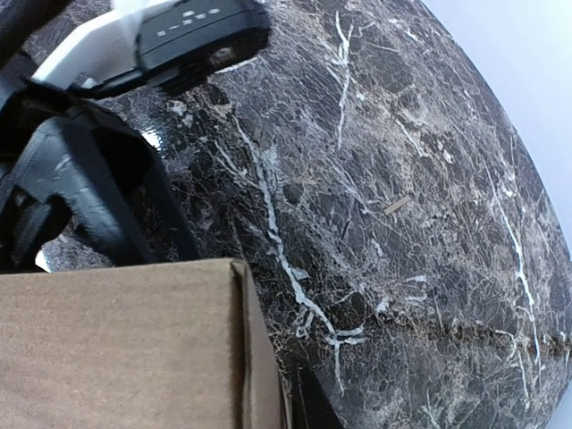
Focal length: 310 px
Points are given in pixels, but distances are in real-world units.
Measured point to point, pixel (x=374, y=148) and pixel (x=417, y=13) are 24cm apart.
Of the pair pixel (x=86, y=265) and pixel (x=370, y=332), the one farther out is pixel (x=370, y=332).
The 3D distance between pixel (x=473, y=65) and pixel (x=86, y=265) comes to 48cm.
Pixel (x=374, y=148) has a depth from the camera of 25cm.
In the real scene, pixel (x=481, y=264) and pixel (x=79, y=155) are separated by 33cm, point to point.
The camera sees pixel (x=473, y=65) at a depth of 32cm.
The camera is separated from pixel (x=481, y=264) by 26cm.
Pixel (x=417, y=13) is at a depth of 32cm.
